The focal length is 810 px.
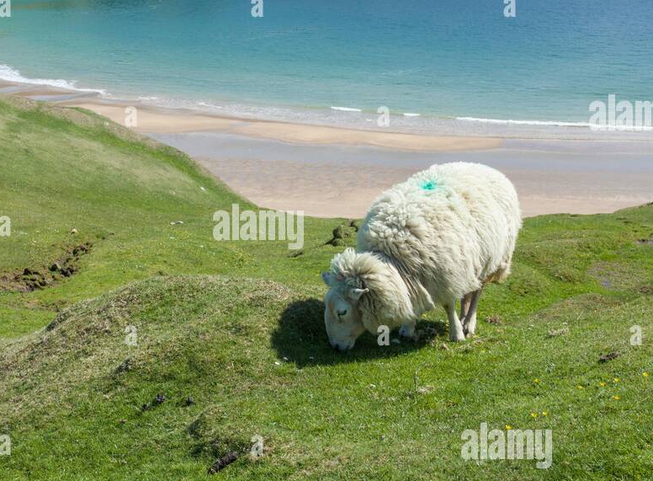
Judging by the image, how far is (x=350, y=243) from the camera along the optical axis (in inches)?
1410

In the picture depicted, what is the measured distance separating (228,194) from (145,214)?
31.1 feet

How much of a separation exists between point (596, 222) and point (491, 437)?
30.5 m

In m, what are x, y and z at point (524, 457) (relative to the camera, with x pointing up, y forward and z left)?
(-3.33, 12.63, -3.02)

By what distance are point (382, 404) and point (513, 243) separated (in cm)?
722

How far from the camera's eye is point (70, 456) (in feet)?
50.5

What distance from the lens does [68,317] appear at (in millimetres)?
20673

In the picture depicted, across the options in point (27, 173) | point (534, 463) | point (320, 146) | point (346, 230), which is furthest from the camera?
point (320, 146)

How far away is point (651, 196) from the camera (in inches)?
2284

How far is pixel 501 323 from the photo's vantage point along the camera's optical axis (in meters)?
21.9

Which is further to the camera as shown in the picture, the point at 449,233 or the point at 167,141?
the point at 167,141

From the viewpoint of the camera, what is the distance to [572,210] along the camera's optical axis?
55.0 meters

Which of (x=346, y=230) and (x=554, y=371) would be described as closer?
(x=554, y=371)

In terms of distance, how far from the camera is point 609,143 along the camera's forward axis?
71825 millimetres

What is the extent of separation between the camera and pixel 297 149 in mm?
70130

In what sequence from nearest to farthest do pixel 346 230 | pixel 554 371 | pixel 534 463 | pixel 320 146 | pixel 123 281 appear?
pixel 534 463 < pixel 554 371 < pixel 123 281 < pixel 346 230 < pixel 320 146

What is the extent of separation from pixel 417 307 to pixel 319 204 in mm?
38864

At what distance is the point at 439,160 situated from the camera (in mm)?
66864

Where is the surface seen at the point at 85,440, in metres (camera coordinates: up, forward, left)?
(-3.98, 15.69, 4.79)

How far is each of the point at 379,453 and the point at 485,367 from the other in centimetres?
383

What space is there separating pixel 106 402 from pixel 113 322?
334cm

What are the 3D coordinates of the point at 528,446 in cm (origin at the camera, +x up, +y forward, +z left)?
(-322, 1289, -315)

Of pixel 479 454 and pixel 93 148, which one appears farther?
pixel 93 148
